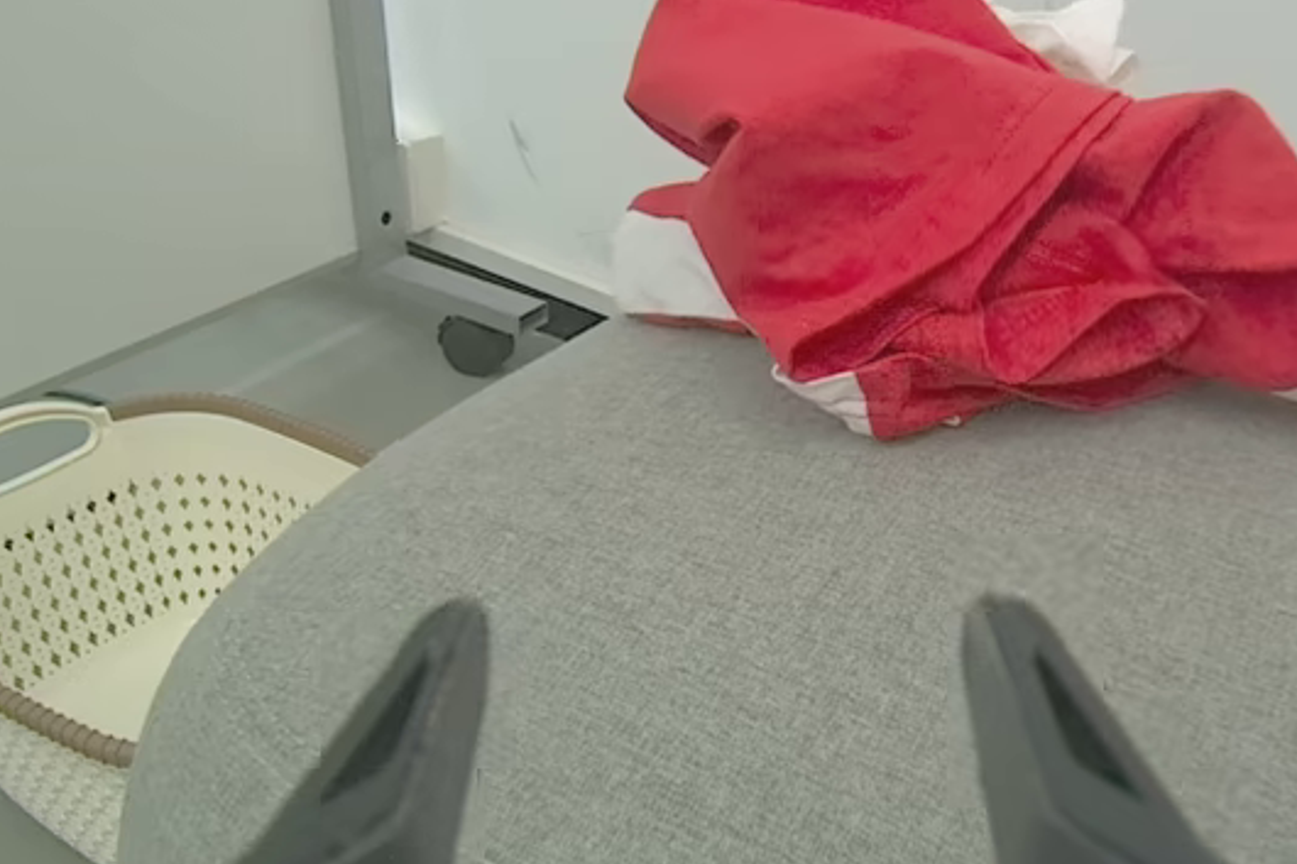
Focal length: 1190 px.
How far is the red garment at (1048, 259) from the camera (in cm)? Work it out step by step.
Actual size ≈ 20.4 cm
Edges: (649, 23), (1271, 391)
Apparent size = √((1271 - 649)² + (391 - 23)²) = 723 px
Depth = focal length × actual size / apparent size = 1190 × 20.4 / 723 = 33.6 cm
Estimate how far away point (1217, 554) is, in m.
0.291
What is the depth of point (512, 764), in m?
0.265
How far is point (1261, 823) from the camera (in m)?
0.236
